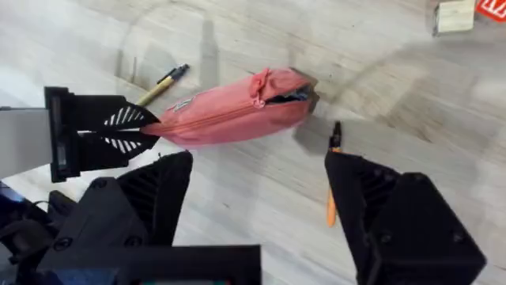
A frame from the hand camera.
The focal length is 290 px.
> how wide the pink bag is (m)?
0.072 m.
